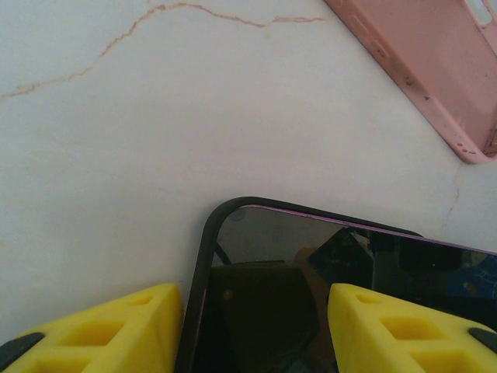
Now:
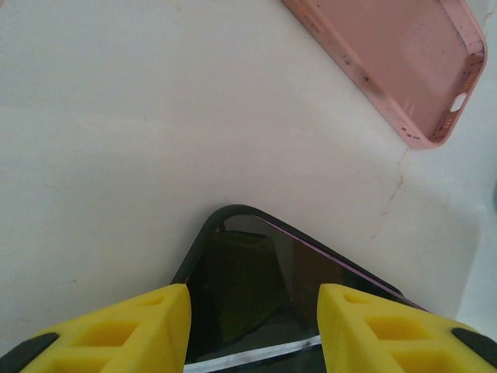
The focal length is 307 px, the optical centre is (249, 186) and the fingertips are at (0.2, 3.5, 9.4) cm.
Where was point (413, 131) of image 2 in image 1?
[469, 147]
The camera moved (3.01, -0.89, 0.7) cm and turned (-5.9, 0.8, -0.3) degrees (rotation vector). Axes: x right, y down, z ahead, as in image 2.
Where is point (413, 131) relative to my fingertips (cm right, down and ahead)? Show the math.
Match in image 1: (469, 147)
Lens distortion: small
Without the rotation = (469, 147) rotated by (5.9, -0.8, 0.3) degrees = (467, 116)
Parallax in x = 467 - 413 = 54 px
Pixels from centre = 467 - 249 = 218 px
Depth = (focal length * move right - pixels from centre * move ahead) / parallax = (307 * 3.01 - 218 * 0.7) / 54 = (924.07 - 152.6) / 54 = 771.47 / 54 = 14.3 cm
Right of the camera ~ 7.8 cm
Down from the camera ~ -2.6 cm
From the fingertips = (right, down, depth) - fingertips = (7.8, -2.6, 14.3) - (0.2, 3.5, 9.4) = (7.6, -6.1, 4.9) cm
Between the fingers? no
